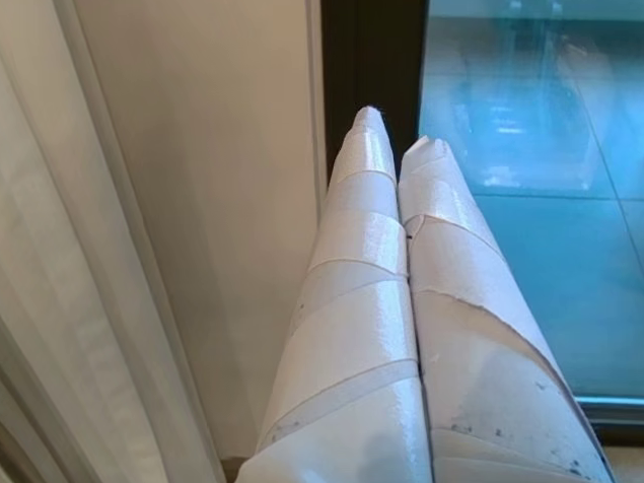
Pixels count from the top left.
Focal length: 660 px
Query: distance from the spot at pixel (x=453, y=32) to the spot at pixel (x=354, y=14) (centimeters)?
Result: around 15 cm
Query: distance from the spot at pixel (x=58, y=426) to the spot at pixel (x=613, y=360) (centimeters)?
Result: around 93 cm
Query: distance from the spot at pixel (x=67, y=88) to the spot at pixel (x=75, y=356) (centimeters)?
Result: around 28 cm
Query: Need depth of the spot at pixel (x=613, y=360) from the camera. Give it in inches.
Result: around 46 in
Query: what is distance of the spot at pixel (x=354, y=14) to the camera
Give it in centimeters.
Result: around 66 cm
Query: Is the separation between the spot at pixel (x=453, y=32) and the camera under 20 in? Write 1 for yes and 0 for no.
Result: 0
